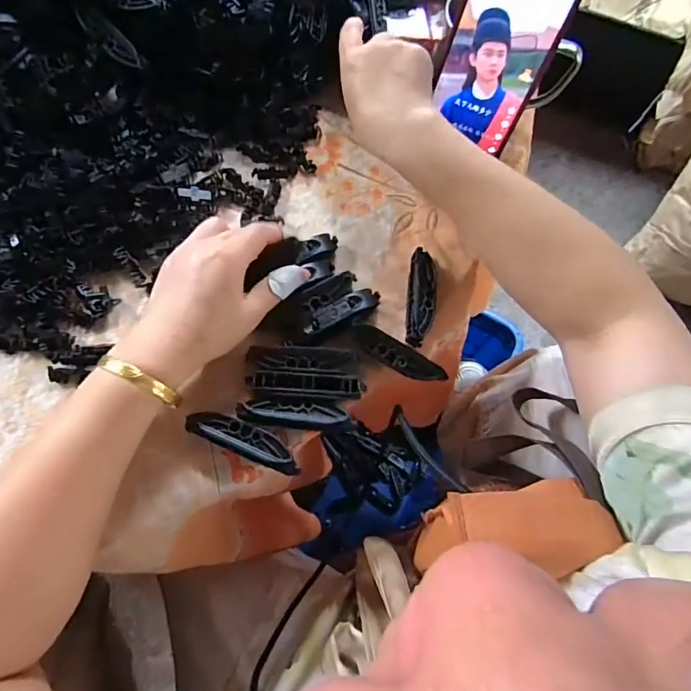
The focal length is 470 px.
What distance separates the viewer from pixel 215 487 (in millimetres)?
318

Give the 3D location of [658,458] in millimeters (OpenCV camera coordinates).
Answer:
(164, 58, 254)

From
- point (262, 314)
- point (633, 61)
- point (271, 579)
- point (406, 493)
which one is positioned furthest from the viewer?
point (633, 61)

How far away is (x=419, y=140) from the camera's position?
0.337m

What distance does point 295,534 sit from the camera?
625 mm

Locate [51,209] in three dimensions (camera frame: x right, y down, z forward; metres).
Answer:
(-0.218, -0.101, 0.337)

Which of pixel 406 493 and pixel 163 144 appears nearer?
pixel 163 144

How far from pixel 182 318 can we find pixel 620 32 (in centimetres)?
170.1

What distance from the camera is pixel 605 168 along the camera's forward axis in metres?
1.563

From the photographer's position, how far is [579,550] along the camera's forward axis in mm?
246

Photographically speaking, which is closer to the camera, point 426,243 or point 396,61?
point 396,61

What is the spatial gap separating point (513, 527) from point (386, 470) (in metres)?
0.883

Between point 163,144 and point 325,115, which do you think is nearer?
point 163,144

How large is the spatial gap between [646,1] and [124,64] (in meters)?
1.895

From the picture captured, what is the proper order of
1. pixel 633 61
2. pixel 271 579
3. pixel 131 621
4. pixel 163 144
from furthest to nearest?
pixel 633 61
pixel 271 579
pixel 131 621
pixel 163 144

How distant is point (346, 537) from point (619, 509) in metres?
0.867

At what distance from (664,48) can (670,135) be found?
24.0cm

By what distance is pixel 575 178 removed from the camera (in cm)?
147.2

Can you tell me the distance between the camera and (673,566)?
0.215 metres

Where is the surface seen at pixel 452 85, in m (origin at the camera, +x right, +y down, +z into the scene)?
(0.086, -0.212, 0.368)

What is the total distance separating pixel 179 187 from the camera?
0.368 m

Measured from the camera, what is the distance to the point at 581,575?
0.244 meters

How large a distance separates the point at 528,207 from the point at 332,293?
0.151 m
